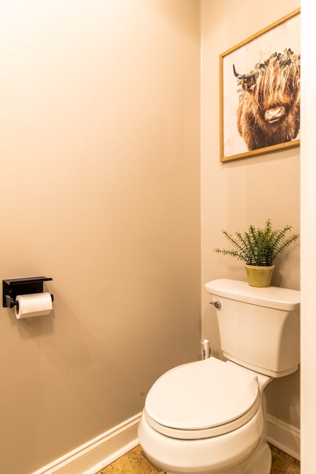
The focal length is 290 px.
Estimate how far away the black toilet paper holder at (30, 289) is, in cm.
112.9
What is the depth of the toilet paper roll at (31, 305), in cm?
111.9
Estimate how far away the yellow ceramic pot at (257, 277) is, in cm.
139.8
